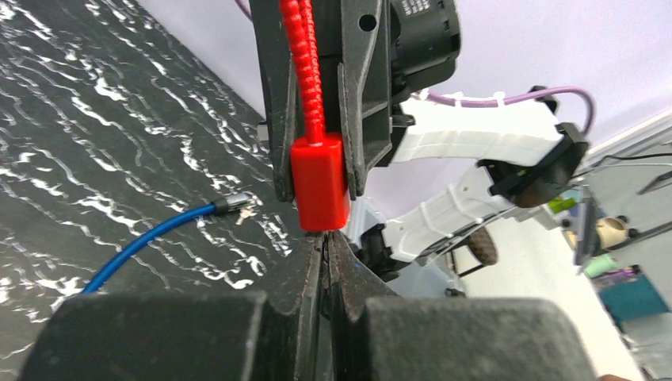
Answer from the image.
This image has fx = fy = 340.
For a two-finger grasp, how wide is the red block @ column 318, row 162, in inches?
0.7 in.
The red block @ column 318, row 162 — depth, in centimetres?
11.5 cm.
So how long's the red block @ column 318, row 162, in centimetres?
3.0 cm.
